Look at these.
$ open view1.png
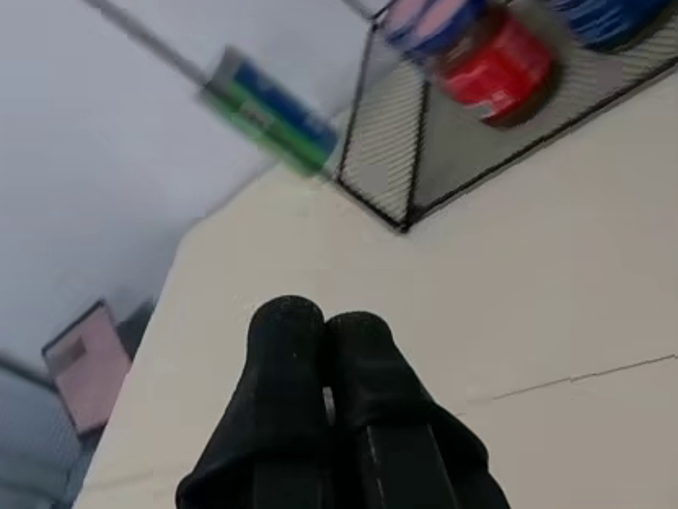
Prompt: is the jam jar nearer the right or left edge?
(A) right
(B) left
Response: (A)

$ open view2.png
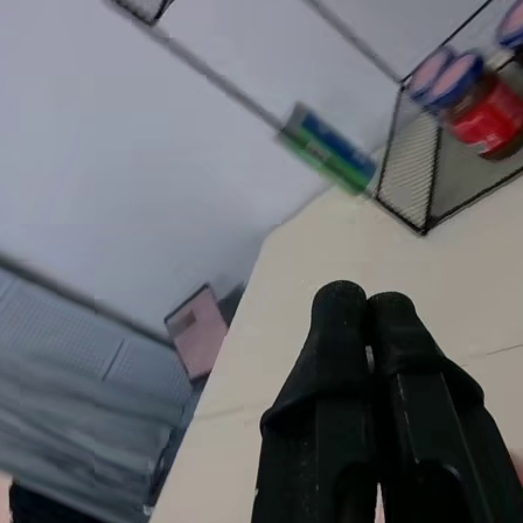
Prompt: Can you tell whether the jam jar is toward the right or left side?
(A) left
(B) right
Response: (B)

